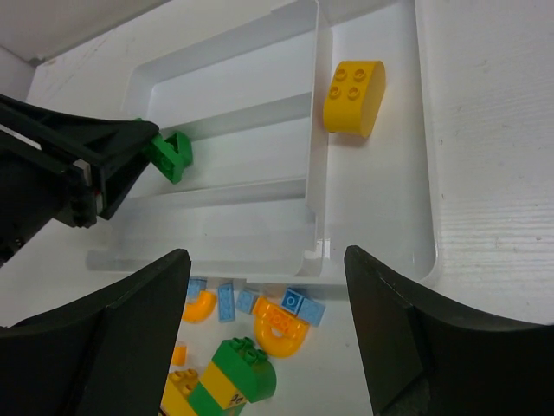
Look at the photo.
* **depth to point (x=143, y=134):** 29.6 cm.
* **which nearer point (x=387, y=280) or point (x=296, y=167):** Point (x=387, y=280).
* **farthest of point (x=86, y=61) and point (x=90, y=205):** Point (x=86, y=61).
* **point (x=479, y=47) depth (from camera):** 26.9 cm.
